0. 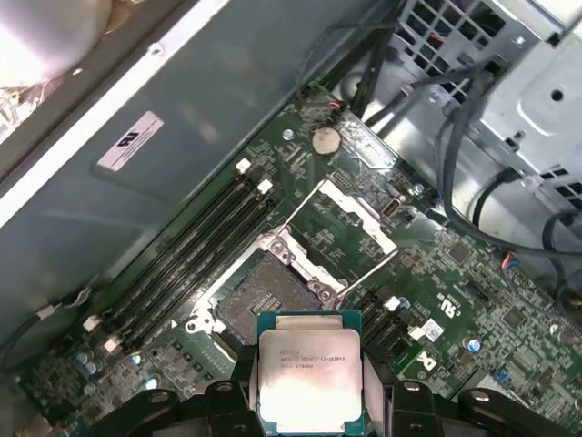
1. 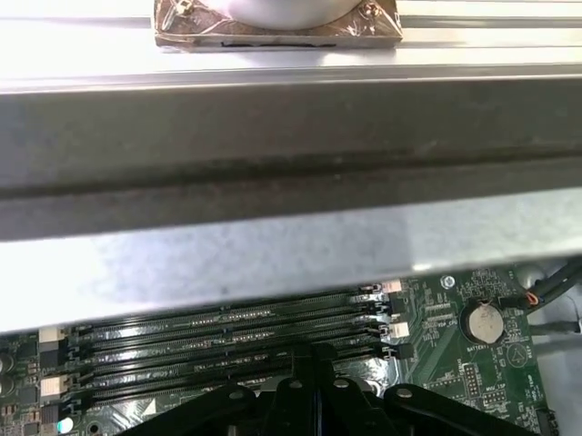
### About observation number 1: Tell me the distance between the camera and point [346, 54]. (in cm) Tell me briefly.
Estimated at 23.6 cm.

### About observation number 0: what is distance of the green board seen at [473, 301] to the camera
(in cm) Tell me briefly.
Roughly 25.1 cm.

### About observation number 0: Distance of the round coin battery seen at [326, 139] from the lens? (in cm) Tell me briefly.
Approximately 25.6 cm.

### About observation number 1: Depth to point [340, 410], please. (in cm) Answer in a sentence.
The camera is 9.0 cm from point [340, 410].

